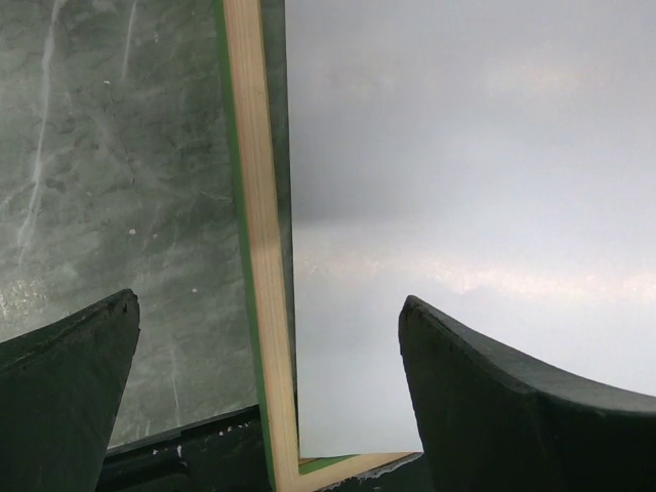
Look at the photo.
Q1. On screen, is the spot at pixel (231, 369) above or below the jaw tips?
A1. In the frame, the spot at pixel (231, 369) is below the jaw tips.

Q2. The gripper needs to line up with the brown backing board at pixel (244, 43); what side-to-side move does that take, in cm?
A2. It comes to 1.3 centimeters left.

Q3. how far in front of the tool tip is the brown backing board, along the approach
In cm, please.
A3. Around 10.8 centimeters to go.

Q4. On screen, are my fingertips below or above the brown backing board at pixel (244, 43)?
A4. In the frame, the fingertips are below the brown backing board at pixel (244, 43).

